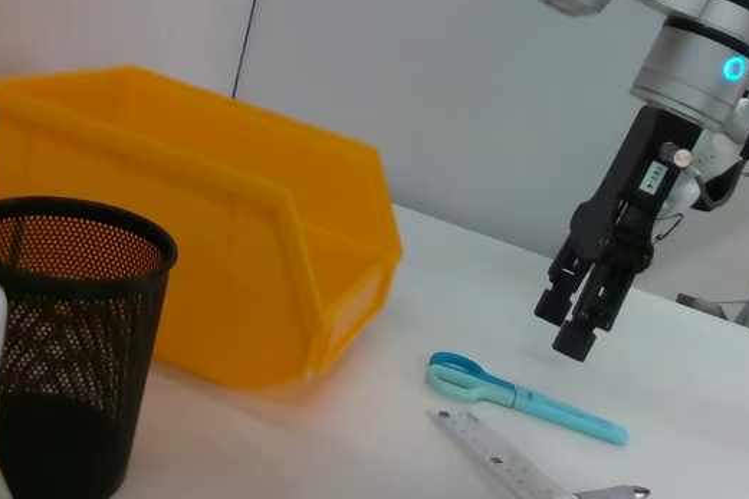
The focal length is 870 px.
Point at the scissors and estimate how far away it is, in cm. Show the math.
Pixel: (521, 394)
Edges: (428, 367), (627, 433)
Apparent size = √((627 − 428)² + (433 − 367)²) = 210 px
Real size ≈ 12.5 cm
Distance = focal length × real size / apparent size = 870 × 12.5 / 210 = 51.8 cm
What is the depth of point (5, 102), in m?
0.46
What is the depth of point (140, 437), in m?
0.41
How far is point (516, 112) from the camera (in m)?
0.85
